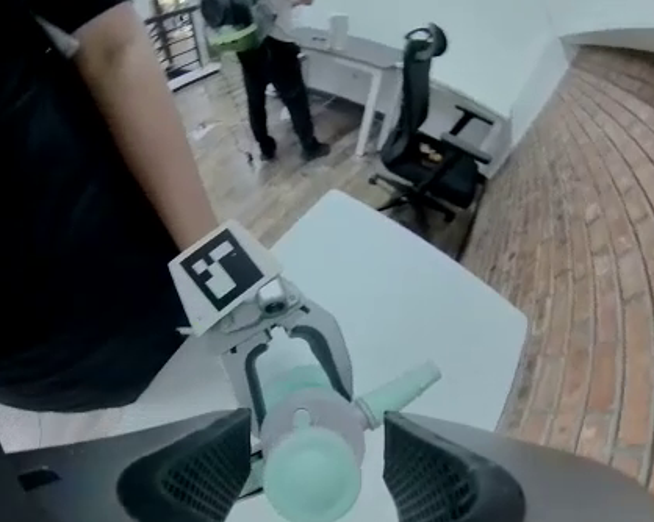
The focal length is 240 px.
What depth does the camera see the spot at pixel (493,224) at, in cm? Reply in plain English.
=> The spot at pixel (493,224) sits 119.2 centimeters from the camera.
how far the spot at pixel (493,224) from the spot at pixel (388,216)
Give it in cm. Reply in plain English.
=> As the crow flies, the spot at pixel (493,224) to the spot at pixel (388,216) is 66.7 centimeters.
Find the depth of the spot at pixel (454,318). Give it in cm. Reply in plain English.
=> The spot at pixel (454,318) appears at a camera distance of 46.5 centimeters.
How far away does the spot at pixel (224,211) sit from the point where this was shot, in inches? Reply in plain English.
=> The camera sees the spot at pixel (224,211) at a depth of 62.5 inches.
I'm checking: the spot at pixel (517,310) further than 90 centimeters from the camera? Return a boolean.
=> false
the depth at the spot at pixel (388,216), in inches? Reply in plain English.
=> The range from the camera to the spot at pixel (388,216) is 63.7 inches.
